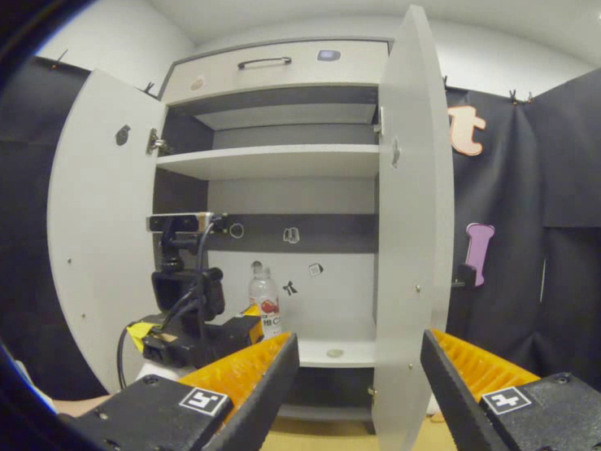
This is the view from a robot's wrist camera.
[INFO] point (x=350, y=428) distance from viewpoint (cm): 48.0
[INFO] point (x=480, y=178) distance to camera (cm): 88.9
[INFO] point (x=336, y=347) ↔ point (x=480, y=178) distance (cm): 93.6
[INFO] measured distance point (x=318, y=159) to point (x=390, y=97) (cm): 20.4
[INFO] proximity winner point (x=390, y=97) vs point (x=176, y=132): point (x=390, y=97)
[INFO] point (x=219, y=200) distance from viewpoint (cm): 77.3
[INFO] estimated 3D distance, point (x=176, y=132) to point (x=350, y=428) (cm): 95.0
